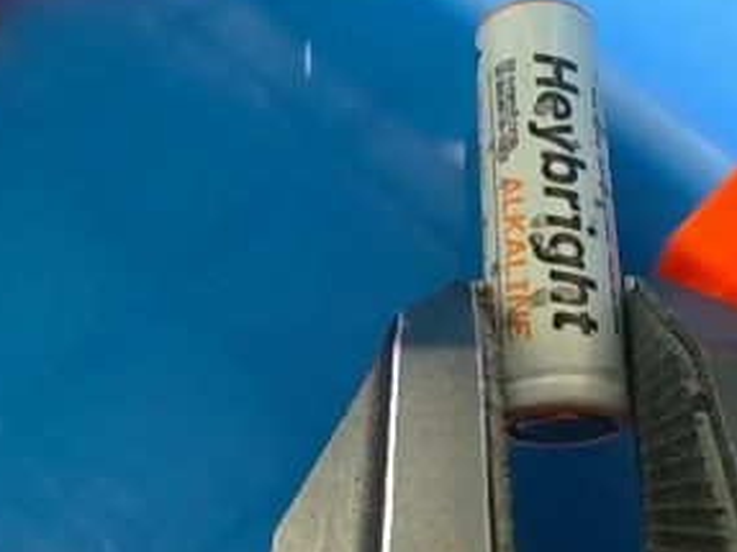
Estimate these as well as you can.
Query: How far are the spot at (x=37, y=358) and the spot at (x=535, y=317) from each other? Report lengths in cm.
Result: 5.9
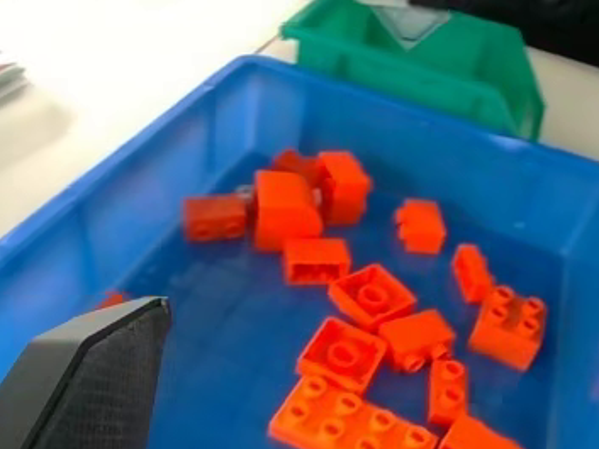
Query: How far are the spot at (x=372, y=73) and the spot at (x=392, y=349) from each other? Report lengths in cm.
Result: 18.2
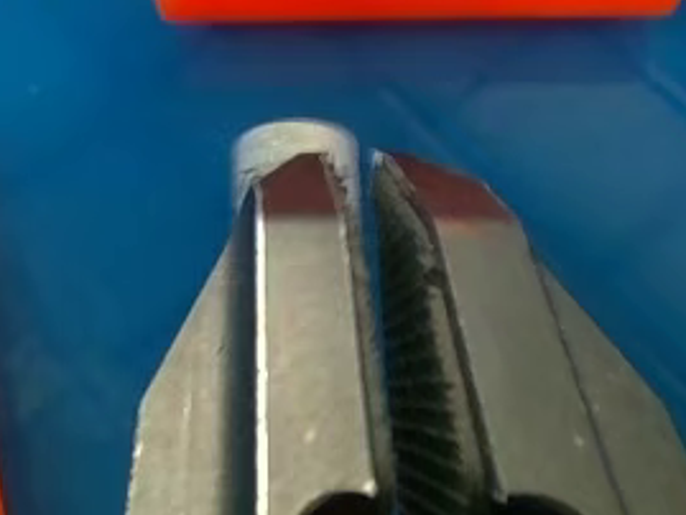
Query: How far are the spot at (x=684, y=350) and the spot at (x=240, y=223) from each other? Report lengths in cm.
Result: 5.9
